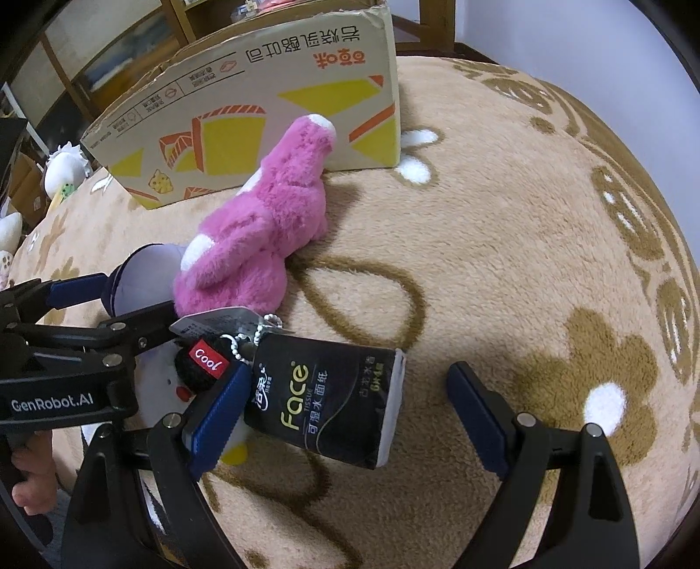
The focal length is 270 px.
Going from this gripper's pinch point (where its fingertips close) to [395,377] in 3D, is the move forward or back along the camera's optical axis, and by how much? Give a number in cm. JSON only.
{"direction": "back", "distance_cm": 3.8}

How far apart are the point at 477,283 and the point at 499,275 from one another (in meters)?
0.01

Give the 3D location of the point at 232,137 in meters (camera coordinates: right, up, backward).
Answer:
(-0.075, 0.098, -0.140)

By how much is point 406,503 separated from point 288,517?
0.189 feet

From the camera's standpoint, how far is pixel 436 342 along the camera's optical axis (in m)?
0.12

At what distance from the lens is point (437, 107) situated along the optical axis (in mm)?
190

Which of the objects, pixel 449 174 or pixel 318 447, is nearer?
pixel 318 447

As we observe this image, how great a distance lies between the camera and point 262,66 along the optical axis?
0.10 metres

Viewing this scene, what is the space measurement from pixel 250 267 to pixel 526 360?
0.436 ft

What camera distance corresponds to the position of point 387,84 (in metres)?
0.11

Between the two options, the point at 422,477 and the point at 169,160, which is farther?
the point at 169,160

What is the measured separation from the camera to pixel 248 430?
4.48 inches

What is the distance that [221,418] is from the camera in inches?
2.98

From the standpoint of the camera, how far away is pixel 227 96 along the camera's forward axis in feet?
0.36

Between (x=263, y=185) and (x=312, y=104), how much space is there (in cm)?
6.0

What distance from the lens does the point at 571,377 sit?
97 mm

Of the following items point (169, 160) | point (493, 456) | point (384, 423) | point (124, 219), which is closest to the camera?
point (493, 456)

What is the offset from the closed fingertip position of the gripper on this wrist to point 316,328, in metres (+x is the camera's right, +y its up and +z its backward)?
(-0.017, 0.018, 0.000)

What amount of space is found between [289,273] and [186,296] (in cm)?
5.9

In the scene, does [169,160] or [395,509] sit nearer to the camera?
[395,509]

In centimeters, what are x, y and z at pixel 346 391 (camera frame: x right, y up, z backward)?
(-0.1, -3.6, -9.3)

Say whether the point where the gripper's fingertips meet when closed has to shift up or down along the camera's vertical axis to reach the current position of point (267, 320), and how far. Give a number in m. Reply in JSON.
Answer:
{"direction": "up", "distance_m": 0.024}

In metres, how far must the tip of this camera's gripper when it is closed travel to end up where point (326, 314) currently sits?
0.03

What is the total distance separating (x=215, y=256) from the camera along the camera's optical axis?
3.50 inches

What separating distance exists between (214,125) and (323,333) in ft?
0.47

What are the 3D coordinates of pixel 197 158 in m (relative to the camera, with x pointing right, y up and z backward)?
(-0.108, 0.094, -0.154)

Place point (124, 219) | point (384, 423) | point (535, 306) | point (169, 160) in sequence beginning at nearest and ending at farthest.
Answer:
point (384, 423)
point (535, 306)
point (169, 160)
point (124, 219)
